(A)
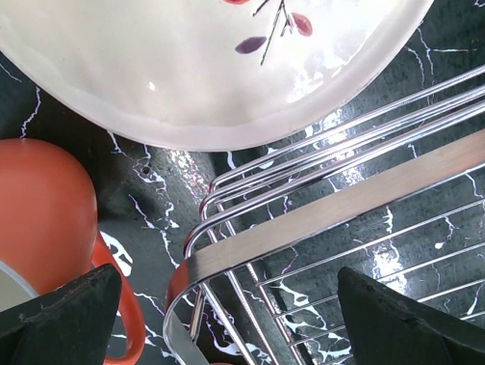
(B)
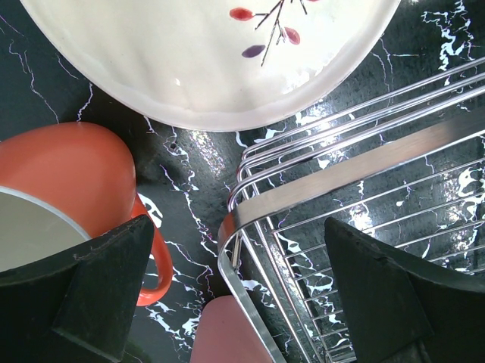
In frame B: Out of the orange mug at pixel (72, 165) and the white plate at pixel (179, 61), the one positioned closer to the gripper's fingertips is the orange mug.
